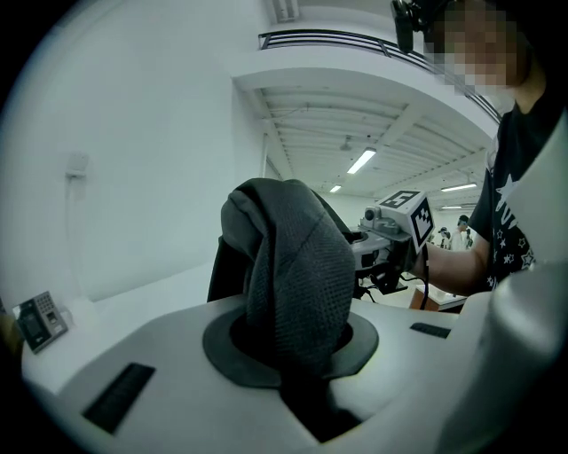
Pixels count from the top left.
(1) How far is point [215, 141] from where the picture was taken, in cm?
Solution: approx. 91.8 centimetres
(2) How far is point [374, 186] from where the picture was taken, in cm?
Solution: approx. 450.8 centimetres
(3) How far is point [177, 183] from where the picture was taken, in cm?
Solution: approx. 64.7 centimetres
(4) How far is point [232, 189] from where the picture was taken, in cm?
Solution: approx. 130.2 centimetres
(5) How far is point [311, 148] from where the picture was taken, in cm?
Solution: approx. 274.5 centimetres
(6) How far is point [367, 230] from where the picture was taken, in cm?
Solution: approx. 20.2 centimetres
